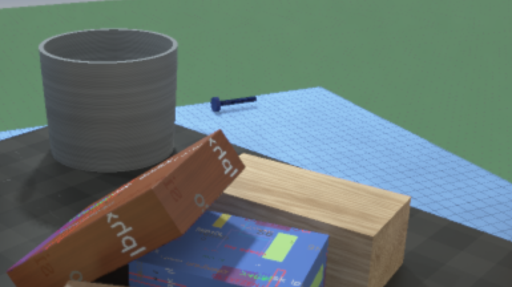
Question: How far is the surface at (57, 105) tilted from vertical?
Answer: 3°

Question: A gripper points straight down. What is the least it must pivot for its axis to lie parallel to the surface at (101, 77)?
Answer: 1°

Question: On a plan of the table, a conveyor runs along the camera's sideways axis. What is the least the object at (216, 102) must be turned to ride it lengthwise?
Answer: 28°

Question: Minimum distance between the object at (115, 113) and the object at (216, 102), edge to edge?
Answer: 6 centimeters

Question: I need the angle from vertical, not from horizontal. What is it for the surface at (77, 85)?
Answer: 2°

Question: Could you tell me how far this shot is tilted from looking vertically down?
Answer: 68°

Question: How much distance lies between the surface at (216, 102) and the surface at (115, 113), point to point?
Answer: 14 centimeters

